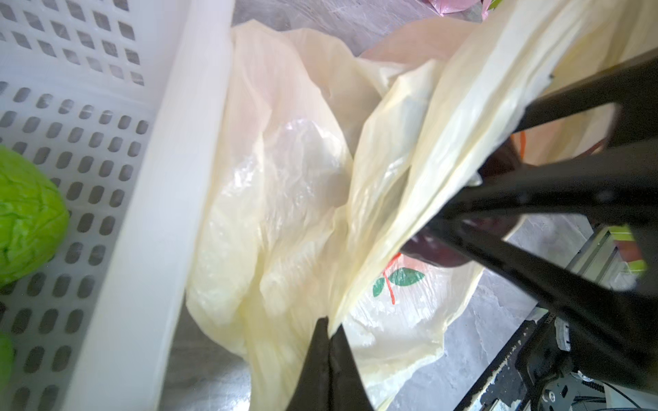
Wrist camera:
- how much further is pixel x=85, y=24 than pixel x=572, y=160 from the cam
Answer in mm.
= 51
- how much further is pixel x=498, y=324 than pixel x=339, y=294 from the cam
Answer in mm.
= 171
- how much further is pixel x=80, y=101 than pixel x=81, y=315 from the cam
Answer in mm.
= 21
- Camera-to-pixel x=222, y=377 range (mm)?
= 143
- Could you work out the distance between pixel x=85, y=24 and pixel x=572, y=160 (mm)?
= 198
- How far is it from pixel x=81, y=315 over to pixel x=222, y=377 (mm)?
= 83
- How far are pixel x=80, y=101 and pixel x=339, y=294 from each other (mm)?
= 192
